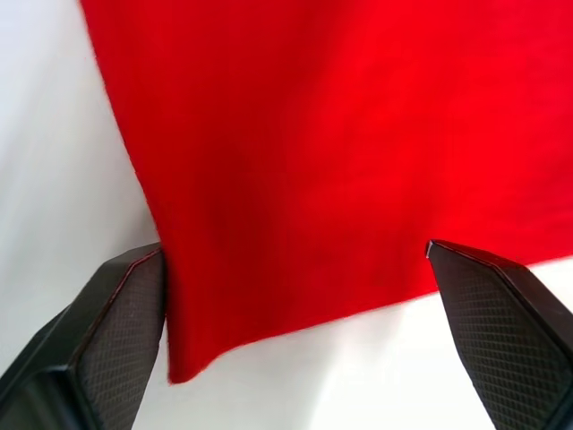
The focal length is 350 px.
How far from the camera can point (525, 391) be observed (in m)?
0.061

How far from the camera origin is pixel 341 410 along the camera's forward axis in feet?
0.364

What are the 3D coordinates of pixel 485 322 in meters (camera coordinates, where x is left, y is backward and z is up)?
(-0.042, -0.073, -0.023)

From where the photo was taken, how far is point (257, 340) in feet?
0.313

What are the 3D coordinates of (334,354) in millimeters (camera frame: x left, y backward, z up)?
(-15, -109, -44)

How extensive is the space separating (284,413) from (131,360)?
0.055m

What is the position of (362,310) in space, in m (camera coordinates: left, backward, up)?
(-0.023, -0.105, -0.029)

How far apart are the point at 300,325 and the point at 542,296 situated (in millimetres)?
60

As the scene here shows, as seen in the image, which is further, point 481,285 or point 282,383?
point 282,383

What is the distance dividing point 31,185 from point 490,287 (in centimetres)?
12.2

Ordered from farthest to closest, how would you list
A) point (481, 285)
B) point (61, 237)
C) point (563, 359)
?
point (61, 237) → point (481, 285) → point (563, 359)

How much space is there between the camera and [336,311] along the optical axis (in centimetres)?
10.3

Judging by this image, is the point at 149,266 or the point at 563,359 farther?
the point at 149,266

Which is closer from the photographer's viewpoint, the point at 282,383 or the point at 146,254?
the point at 146,254

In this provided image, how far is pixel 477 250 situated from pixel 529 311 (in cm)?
2.5

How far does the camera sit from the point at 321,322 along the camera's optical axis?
103 mm

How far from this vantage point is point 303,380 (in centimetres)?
10.6

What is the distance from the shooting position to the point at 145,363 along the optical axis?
7.5cm

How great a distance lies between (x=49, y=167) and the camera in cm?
10.0

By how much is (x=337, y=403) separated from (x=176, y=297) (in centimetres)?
6.4

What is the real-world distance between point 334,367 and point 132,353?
0.065 m

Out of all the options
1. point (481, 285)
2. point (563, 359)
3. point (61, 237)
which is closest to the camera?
point (563, 359)

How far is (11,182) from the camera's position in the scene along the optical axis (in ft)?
0.333
